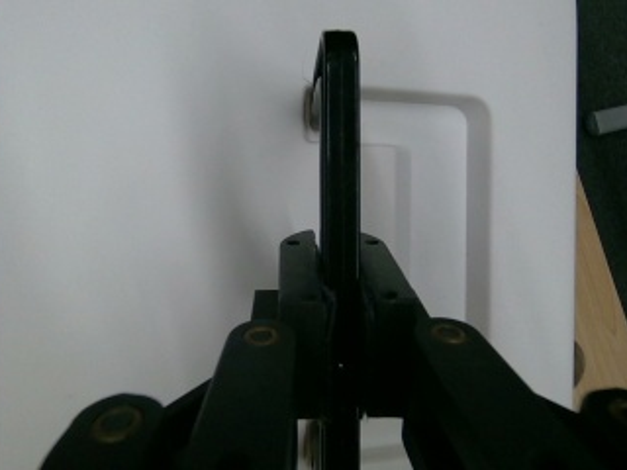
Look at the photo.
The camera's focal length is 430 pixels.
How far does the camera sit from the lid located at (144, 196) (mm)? 156 millimeters.
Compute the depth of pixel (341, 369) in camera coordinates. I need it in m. 0.086 meters.
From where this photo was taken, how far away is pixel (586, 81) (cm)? 128.7 centimeters.
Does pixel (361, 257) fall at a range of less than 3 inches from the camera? No.
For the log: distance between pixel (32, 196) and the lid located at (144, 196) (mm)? 37 millimeters.
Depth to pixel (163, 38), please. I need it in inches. 6.1 inches.
